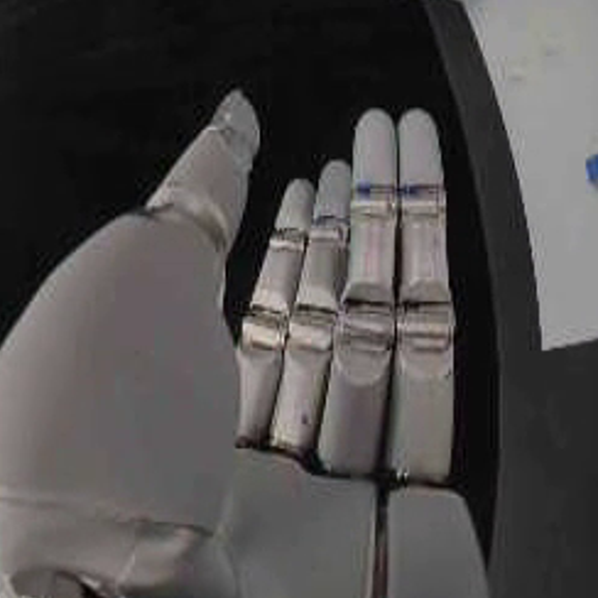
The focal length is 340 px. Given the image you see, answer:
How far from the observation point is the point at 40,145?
63.4 cm

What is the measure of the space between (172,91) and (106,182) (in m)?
0.234

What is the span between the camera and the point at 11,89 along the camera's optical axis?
0.672m

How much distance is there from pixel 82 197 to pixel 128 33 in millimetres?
434

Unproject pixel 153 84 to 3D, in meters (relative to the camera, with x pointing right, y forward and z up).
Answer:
(-0.333, 0.681, 0.416)

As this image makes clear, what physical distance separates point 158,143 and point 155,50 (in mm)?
255

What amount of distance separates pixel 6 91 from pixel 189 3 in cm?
63.0

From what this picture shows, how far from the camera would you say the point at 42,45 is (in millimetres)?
713

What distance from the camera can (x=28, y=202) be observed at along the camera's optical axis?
0.599 metres

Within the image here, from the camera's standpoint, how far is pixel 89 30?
28.54 inches

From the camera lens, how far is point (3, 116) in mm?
649

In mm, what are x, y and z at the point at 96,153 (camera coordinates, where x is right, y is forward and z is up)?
(-454, 638, 269)

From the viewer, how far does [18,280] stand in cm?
56.0

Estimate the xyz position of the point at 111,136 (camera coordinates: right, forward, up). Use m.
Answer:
(-0.422, 0.649, 0.304)

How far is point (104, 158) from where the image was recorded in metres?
0.636

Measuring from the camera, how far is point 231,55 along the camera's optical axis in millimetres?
696

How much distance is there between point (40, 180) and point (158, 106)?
331mm
